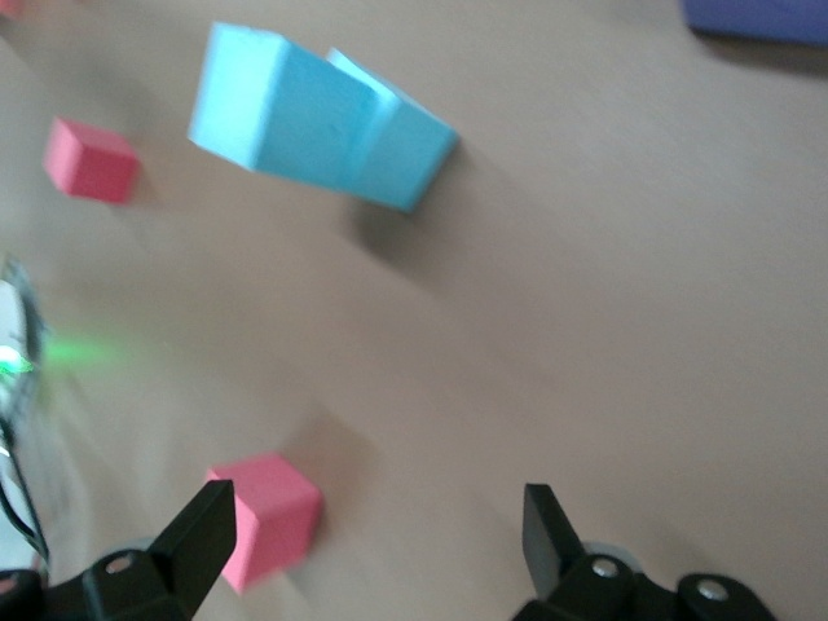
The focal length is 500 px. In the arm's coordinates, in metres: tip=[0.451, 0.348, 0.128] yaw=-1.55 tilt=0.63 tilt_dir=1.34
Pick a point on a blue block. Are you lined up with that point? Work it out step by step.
Blue block: pixel (748, 20)
Going straight down, the gripper lands at: (538, 426)
Gap right in the image: about 0.102 m
Gap up in the image: about 0.184 m
Image right, in the arm's axes = (cos(yaw), sin(yaw)) = (cos(-1.55), sin(-1.55)) = (0.021, -1.000)
Image up, in the arm's axes = (-sin(yaw), cos(yaw)) = (1.000, 0.021)
Move = gap right * image right + gap up * image up = 0.102 * (0.021, -1.000) + 0.184 * (1.000, 0.021) = (0.186, -0.098) m
New position = tip + move = (0.451, 0.348) + (0.186, -0.098) = (0.637, 0.250) m
Distance to move = sqrt(0.186^2 + (-0.098)^2) = 0.210 m
Lined up (within 0.02 m)? 0.210 >= 0.02, so no
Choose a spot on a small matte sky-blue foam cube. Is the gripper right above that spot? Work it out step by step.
Small matte sky-blue foam cube: pixel (277, 110)
Going straight down, the gripper lands at: (538, 426)
Gap right in the image: about -0.079 m
Gap up in the image: about 0.157 m
Image right, in the arm's axes = (cos(yaw), sin(yaw)) = (cos(-1.55), sin(-1.55)) = (0.021, -1.000)
Image up, in the arm's axes = (-sin(yaw), cos(yaw)) = (1.000, 0.021)
Move = gap right * image right + gap up * image up = -0.079 * (0.021, -1.000) + 0.157 * (1.000, 0.021) = (0.155, 0.082) m
New position = tip + move = (0.451, 0.348) + (0.155, 0.082) = (0.606, 0.430) m
Distance to move = sqrt(0.155^2 + 0.082^2) = 0.175 m
Lined up (within 0.02 m)? 0.175 >= 0.02, so no
